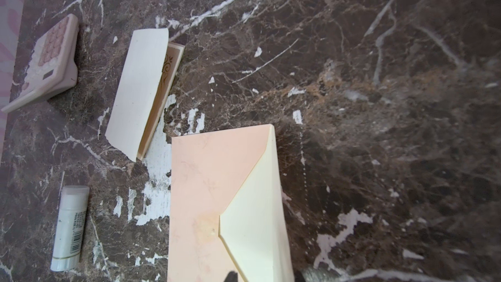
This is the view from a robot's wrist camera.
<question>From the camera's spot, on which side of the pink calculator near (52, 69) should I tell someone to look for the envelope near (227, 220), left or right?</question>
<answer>right</answer>
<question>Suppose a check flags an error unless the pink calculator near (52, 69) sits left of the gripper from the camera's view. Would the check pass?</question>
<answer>yes</answer>
